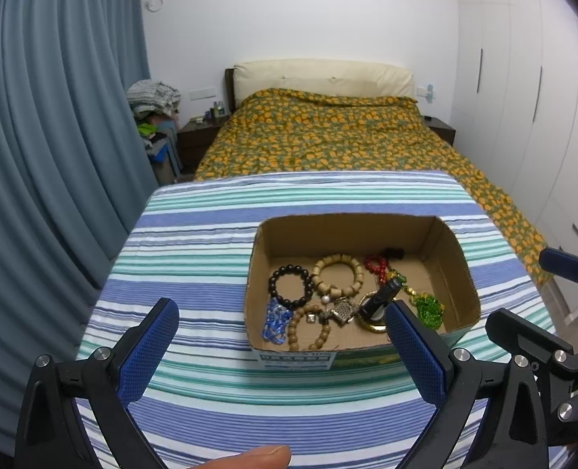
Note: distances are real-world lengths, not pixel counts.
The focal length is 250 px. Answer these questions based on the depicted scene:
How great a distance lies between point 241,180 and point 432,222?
45.9 centimetres

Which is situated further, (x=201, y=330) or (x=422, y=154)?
(x=422, y=154)

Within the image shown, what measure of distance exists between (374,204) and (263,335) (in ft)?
1.223

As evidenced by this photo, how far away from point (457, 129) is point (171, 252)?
9.374ft

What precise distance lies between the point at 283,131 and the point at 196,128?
873mm

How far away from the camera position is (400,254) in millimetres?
401

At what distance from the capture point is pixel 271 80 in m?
1.783

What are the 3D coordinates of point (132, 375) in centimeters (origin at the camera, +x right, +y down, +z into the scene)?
(-5.2, 4.8, 6.1)

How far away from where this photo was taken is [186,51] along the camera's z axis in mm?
1654

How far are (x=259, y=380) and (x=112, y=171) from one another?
162.3 cm

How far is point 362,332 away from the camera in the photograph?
1.031 feet

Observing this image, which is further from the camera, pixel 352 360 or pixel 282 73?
pixel 282 73

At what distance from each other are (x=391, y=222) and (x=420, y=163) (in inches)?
47.00

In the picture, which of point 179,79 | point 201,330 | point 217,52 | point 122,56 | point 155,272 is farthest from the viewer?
point 179,79

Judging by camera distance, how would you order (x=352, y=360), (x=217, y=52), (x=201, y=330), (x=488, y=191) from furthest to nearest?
1. (x=217, y=52)
2. (x=488, y=191)
3. (x=201, y=330)
4. (x=352, y=360)

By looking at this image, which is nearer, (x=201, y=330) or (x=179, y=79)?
(x=201, y=330)

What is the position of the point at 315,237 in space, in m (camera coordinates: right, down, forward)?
(0.041, 0.004, 0.384)

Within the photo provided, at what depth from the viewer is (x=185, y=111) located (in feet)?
6.757

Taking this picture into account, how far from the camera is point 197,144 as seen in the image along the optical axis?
2.025 m

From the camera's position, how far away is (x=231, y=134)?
64.69 inches

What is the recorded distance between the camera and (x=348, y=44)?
66.21 inches

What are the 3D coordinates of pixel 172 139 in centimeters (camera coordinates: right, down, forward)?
(-102.6, -84.4, 190.6)

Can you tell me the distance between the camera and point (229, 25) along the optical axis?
1.529 metres
